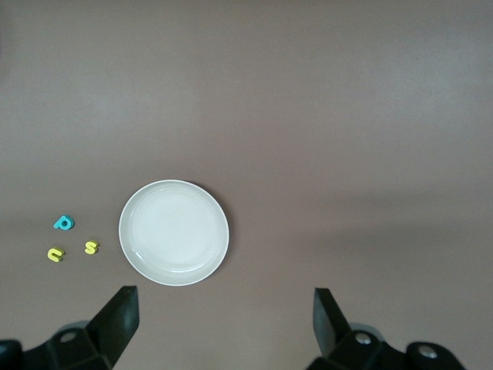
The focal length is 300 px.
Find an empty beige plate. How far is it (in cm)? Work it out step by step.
Location: (174, 233)
Edge pixels: (119, 233), (229, 233)
Apparent size = 229 - 119 = 110 px
Real size ≈ 19.9 cm
Depth = focal length · real size / apparent size = 300 · 19.9 / 110 = 54.3 cm
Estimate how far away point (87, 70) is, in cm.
51.2
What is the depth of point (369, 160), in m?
0.528
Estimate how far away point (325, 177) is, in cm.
53.5
